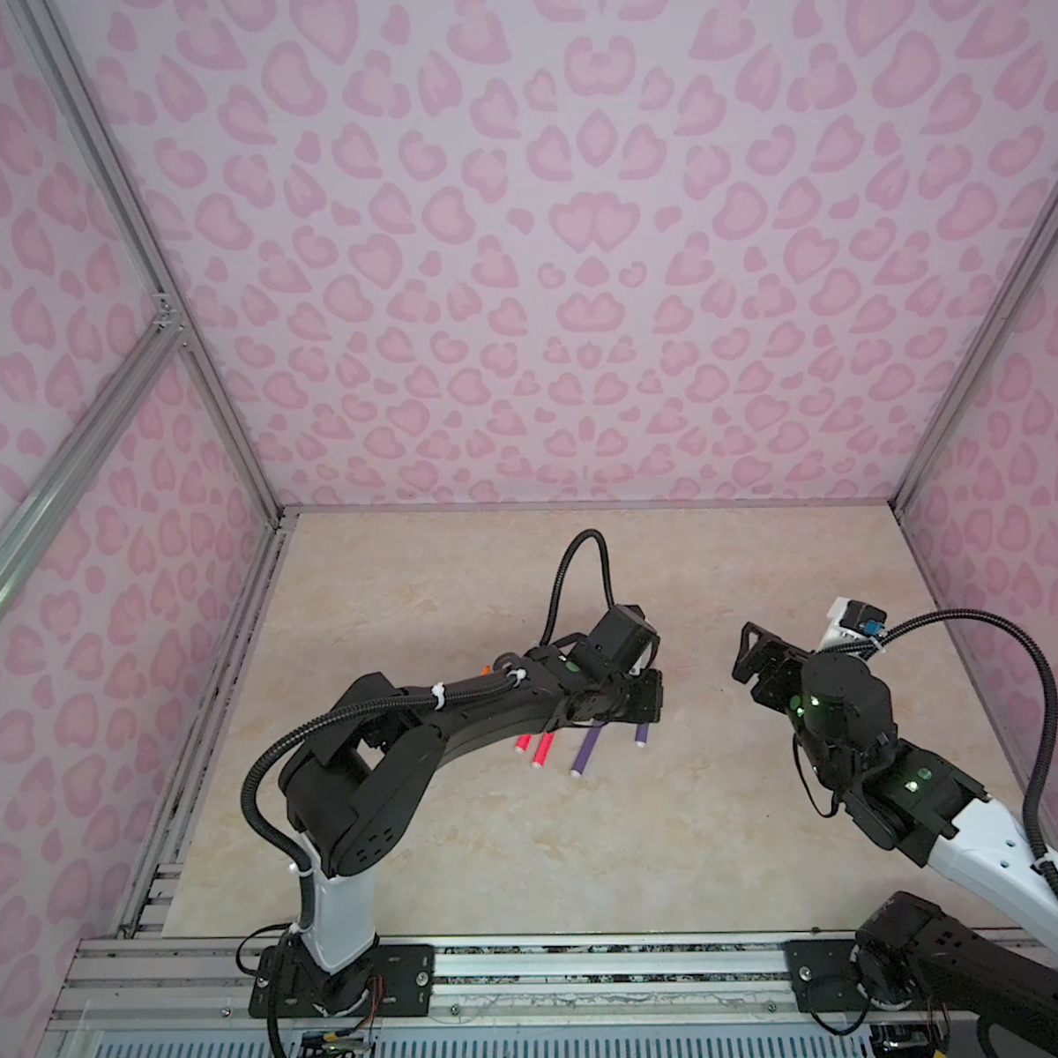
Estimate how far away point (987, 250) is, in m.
0.91
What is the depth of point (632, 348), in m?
1.03
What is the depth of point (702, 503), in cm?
125.7
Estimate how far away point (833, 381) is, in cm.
106.9
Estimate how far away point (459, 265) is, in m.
0.93
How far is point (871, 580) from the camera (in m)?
1.13
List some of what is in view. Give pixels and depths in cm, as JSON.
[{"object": "aluminium frame strut", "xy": [165, 328], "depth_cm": 91.5}, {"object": "aluminium base rail", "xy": [195, 984], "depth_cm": 76.4}]
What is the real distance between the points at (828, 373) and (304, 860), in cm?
99.7
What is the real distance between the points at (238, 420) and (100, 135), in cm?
42.2
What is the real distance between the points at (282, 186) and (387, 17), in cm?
23.7
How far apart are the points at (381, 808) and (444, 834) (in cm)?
42.3
